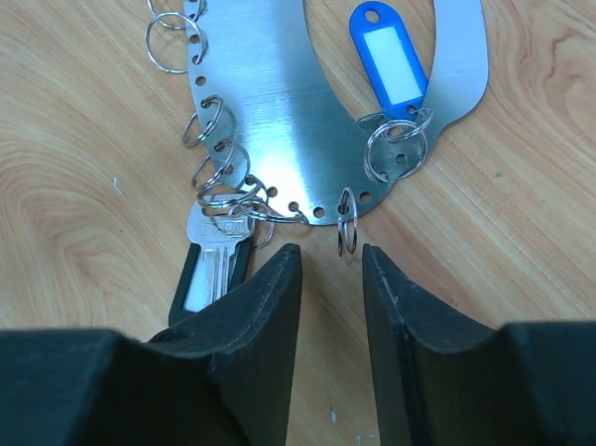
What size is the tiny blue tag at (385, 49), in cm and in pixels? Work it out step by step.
Actual size ≈ 4.5 cm
Edge pixels: (366, 2), (411, 111)
Size in the image = sqrt((411 - 366)^2 + (111 - 2)^2) = 118 px
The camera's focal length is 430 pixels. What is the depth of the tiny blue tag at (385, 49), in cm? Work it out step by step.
Depth = focal length * actual size / size in the image = 430 * 4.5 / 118 = 16.4 cm
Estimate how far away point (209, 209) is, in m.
0.16
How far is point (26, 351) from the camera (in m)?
0.03
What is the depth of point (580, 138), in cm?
15.9
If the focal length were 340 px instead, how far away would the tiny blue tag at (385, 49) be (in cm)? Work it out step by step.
Depth = focal length * actual size / size in the image = 340 * 4.5 / 118 = 13.0 cm
